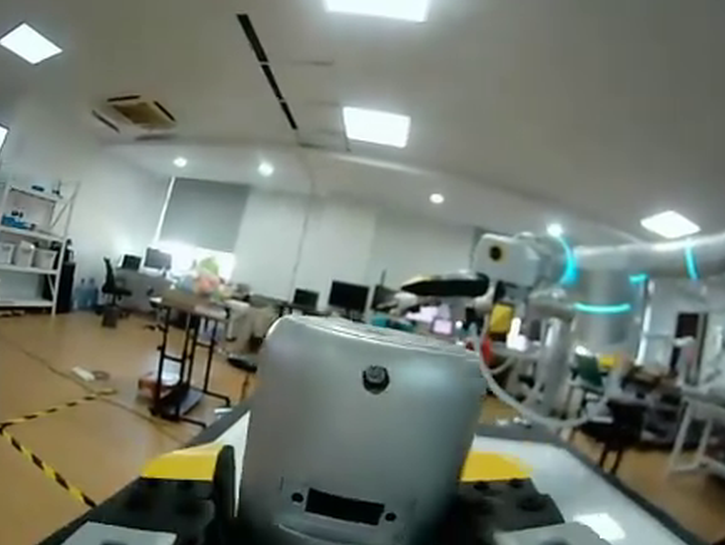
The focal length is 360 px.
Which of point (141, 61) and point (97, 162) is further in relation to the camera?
point (97, 162)

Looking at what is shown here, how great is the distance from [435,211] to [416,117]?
234.3 centimetres

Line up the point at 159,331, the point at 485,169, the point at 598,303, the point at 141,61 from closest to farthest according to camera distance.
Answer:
the point at 598,303, the point at 141,61, the point at 485,169, the point at 159,331

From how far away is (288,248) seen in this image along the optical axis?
16.998 feet

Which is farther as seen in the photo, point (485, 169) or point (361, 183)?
point (361, 183)

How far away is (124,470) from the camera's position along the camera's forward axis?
1190 mm

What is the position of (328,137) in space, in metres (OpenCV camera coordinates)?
(-0.358, -1.481, 3.681)

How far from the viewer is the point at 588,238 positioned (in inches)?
160.30

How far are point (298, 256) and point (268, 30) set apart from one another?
11.515 feet

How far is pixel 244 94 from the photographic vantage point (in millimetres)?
2902

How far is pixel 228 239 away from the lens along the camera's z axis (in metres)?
5.17

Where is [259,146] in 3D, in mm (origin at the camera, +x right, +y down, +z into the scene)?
(-1213, -1538, 3958)

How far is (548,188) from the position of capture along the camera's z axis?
3.58 m

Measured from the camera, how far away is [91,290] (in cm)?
418.3

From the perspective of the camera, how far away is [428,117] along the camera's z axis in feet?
9.52

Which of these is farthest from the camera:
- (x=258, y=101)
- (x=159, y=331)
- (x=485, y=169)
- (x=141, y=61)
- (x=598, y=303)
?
(x=159, y=331)

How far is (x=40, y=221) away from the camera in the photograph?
3144 millimetres

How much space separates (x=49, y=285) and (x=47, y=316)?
0.52 m

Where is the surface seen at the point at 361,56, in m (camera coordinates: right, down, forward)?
(0.017, -1.560, 2.208)

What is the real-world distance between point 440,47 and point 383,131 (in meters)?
1.34

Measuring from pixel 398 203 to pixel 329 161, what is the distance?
57.14 inches

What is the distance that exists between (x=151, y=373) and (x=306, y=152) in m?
2.87

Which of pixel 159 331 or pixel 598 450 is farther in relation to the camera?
pixel 159 331
